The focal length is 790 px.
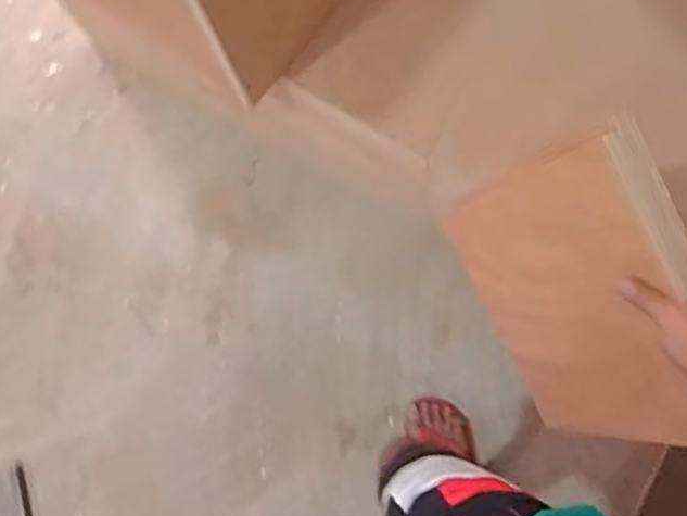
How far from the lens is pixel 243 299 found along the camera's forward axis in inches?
57.21

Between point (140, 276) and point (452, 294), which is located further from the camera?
point (140, 276)

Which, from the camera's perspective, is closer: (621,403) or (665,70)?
(621,403)

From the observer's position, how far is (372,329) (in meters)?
1.55

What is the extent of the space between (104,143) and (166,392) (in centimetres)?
50.3

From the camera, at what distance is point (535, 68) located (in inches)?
47.13

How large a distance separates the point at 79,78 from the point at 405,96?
2.753ft

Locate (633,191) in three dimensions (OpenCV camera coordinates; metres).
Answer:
(0.245, -0.056, 0.640)

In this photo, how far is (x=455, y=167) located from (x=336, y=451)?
1.923 ft

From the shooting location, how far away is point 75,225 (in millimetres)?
1624

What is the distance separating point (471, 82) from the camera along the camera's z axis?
120.4cm

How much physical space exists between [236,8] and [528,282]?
58.5cm

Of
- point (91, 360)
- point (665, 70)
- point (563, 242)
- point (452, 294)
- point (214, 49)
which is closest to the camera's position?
point (563, 242)

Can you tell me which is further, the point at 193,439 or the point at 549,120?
the point at 193,439

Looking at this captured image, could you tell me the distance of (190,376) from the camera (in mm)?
1552

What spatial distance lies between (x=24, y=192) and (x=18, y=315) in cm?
24.1

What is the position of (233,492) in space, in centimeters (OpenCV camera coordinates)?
(-19.5, 43.3, 147.6)

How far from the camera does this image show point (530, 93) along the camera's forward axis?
1.20m

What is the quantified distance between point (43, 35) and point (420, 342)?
1031 millimetres

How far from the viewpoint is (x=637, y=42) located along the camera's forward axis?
1.19 metres

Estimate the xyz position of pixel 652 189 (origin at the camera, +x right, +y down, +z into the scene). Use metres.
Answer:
(0.262, -0.058, 0.641)

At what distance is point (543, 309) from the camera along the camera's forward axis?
0.86 m

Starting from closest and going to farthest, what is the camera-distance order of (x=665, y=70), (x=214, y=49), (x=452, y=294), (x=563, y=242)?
(x=563, y=242)
(x=214, y=49)
(x=665, y=70)
(x=452, y=294)
